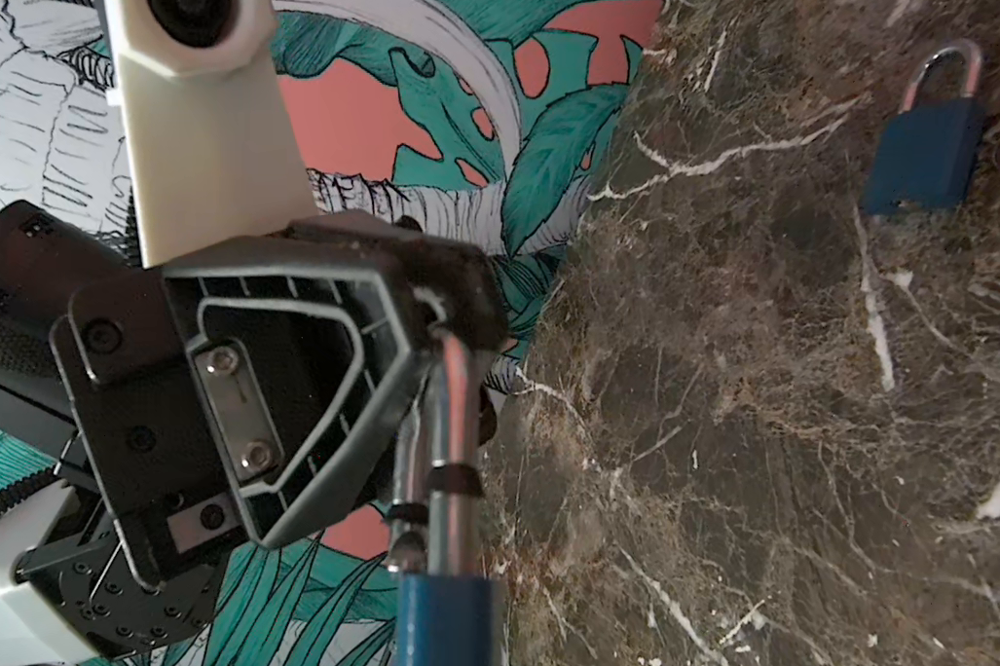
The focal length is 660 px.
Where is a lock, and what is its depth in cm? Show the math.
Position in the image: (922, 160)
Endpoints: (891, 119), (978, 143)
Span in the image = √((978 − 891)² + (143 − 119)²) = 90 px
Physical span ≈ 3.2 cm
Depth = focal length × physical span ÷ span in the image = 660 × 3.2 ÷ 90 = 23.5 cm
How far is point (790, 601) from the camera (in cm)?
25.9
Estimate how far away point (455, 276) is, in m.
0.099
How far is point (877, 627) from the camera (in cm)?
22.3
